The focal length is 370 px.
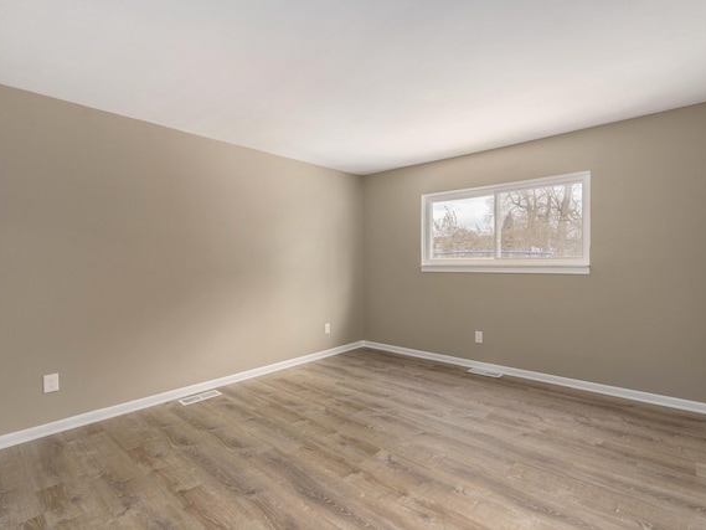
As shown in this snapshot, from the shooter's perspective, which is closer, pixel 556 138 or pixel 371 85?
pixel 371 85

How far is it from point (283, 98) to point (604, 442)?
10.4 ft

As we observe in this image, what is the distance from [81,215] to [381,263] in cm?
321

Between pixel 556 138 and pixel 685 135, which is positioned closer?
pixel 685 135

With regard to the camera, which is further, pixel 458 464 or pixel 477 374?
pixel 477 374

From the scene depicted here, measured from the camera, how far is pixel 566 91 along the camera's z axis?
2.55 metres

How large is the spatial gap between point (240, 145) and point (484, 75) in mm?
2442

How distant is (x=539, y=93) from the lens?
259 cm

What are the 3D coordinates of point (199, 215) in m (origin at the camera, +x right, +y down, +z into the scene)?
(-1.41, -0.46, 3.49)

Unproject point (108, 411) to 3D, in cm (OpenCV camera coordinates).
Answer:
(-186, 112, 293)

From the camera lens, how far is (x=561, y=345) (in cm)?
344

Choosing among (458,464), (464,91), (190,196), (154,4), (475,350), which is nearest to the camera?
(154,4)

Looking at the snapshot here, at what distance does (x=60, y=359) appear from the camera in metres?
2.72

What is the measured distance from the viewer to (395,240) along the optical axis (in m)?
4.80

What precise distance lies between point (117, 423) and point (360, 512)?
2050mm

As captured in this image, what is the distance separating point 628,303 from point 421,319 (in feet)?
6.92

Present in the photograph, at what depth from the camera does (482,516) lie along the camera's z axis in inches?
67.2

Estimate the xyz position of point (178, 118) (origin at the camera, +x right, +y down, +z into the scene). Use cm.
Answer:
(-142, -119, 310)

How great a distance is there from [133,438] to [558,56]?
3.59 metres

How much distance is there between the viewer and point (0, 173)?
98.4 inches

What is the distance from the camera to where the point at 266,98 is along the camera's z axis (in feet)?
8.90

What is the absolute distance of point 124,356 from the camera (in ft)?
9.93

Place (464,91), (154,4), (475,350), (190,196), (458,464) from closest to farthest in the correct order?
(154,4), (458,464), (464,91), (190,196), (475,350)
